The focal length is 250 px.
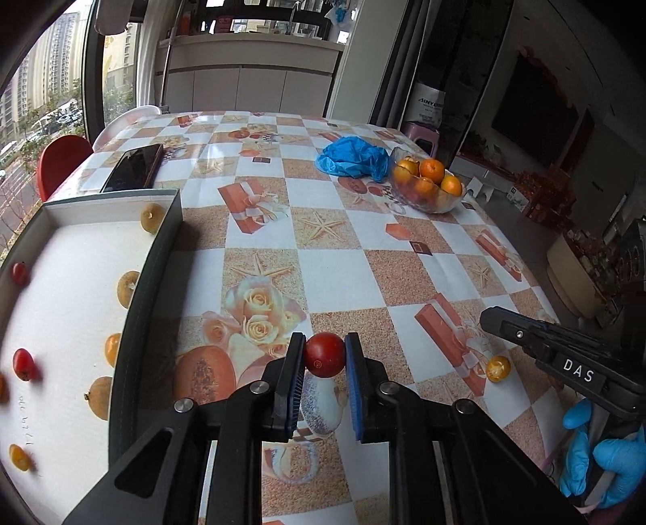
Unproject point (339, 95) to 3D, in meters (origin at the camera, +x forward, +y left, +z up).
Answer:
(1.227, -0.084, 1.098)

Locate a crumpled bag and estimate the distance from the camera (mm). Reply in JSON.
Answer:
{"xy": [351, 155], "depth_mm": 335}

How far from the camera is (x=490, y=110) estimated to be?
1741 mm

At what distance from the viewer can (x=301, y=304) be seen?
18.4 cm

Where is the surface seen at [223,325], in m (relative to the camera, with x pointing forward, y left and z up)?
(0.158, 0.070, -0.034)

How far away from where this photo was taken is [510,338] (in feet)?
0.446

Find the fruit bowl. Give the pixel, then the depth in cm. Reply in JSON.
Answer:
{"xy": [428, 201], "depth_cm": 30.3}

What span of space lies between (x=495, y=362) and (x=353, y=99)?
1.589m

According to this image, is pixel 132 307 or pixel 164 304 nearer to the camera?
pixel 132 307

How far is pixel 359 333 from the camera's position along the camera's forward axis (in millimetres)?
178

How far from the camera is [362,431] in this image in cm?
6.3

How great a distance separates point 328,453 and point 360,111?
1.675m

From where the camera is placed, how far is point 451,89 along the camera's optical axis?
1.486 meters

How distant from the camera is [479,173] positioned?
2.150 m

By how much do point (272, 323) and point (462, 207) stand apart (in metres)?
0.371

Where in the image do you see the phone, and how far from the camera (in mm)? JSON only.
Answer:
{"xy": [135, 167], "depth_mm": 252}

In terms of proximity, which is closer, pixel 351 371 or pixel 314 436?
pixel 351 371

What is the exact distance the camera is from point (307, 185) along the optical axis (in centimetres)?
30.0

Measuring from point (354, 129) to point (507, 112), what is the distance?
2615mm

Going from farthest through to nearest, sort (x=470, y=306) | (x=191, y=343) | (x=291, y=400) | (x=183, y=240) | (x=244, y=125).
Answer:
(x=244, y=125) → (x=470, y=306) → (x=183, y=240) → (x=191, y=343) → (x=291, y=400)
